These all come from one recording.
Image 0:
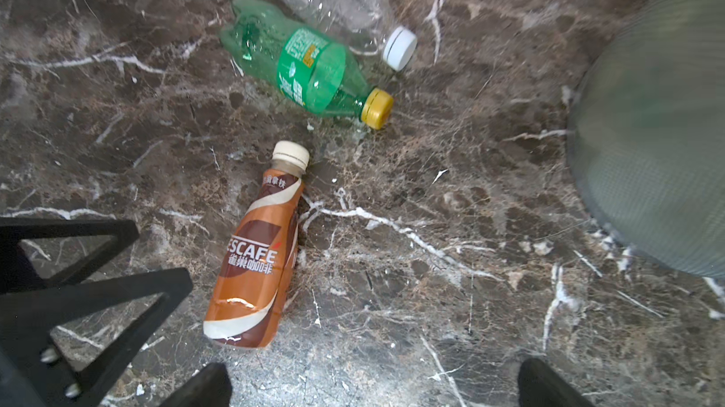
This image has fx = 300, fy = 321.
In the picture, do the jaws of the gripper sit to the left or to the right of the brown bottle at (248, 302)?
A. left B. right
B.
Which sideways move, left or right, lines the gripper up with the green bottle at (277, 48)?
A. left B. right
A.
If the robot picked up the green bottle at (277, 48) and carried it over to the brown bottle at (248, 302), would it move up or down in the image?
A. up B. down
B.
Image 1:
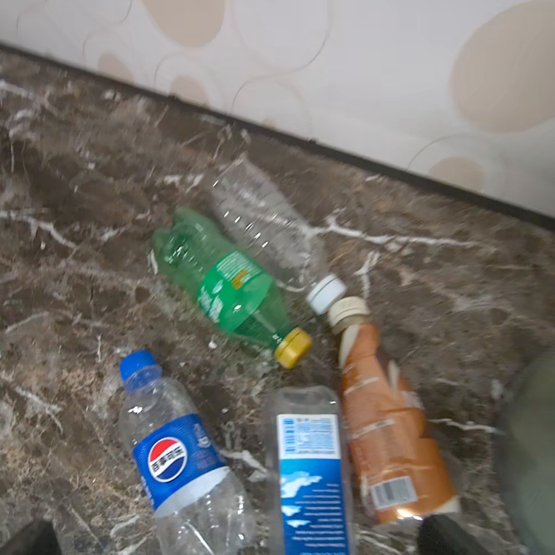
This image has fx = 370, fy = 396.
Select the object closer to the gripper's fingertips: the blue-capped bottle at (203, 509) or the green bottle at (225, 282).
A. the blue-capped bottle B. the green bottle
A.
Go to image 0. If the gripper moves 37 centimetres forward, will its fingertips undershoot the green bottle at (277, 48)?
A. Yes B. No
B.
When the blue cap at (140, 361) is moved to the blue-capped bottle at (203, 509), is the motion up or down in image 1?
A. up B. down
B.
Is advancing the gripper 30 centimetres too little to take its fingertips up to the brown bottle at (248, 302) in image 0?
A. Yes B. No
B.
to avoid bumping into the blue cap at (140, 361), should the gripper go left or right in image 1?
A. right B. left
A.
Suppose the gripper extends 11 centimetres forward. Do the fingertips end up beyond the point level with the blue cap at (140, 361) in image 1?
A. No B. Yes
A.
